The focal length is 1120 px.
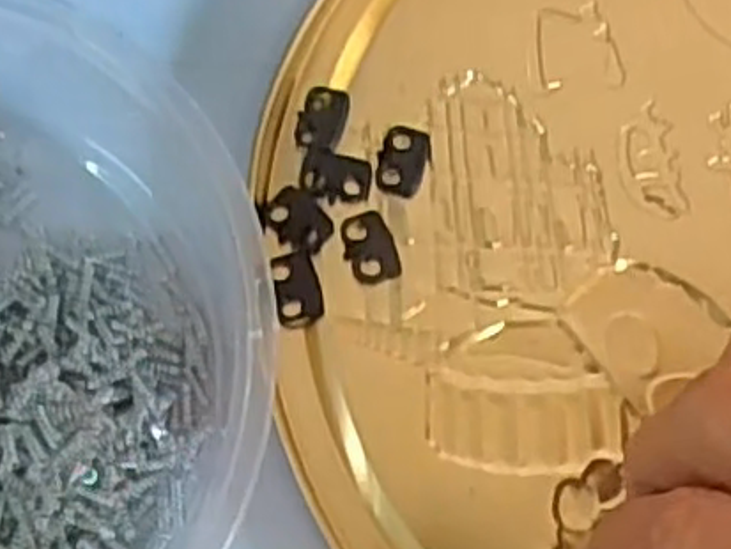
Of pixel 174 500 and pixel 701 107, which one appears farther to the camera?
pixel 701 107

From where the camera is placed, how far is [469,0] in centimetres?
31.2

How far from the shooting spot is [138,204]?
0.295m

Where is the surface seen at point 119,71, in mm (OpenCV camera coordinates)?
(-66, -55, 307)

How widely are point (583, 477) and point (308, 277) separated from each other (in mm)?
85

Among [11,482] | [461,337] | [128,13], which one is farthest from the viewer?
[128,13]

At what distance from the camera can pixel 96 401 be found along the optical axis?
0.266m

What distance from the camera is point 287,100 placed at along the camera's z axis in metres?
0.302

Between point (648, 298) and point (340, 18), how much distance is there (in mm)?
113

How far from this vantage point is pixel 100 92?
306 mm

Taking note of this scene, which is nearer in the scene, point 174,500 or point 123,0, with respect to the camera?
point 174,500

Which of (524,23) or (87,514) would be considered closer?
(87,514)

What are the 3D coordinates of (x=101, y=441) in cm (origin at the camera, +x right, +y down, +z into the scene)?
(-6.1, 3.9, 26.3)

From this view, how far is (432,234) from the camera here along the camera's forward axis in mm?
293

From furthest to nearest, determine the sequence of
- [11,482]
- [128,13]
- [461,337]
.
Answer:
[128,13], [461,337], [11,482]

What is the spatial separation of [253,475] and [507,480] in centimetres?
6.2

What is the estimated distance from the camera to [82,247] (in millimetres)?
290

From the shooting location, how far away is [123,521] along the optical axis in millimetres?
262

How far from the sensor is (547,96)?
30.4cm

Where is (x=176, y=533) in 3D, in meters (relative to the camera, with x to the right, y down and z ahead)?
(-0.045, 0.061, 0.267)

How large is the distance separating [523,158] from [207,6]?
98 millimetres

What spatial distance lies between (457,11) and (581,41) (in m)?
0.035

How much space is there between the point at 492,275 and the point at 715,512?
9.5 cm
